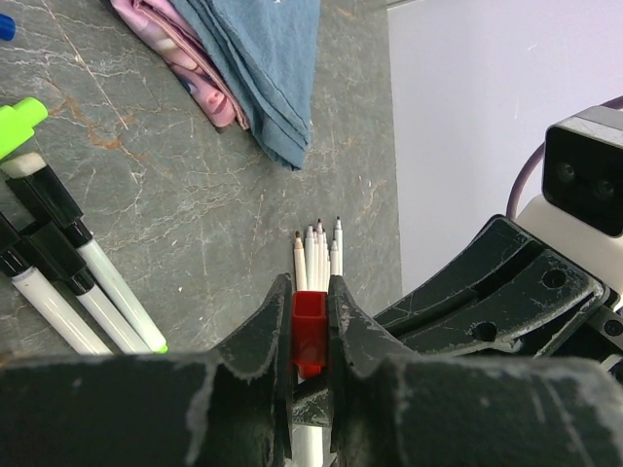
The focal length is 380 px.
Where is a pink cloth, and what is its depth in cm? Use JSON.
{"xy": [154, 19], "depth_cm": 19.2}
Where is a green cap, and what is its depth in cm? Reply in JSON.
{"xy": [18, 119], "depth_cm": 13.7}
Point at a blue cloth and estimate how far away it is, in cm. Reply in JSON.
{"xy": [258, 41], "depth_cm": 23.7}
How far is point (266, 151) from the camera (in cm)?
30.7
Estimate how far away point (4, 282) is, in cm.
14.1
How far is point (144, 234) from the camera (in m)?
0.20
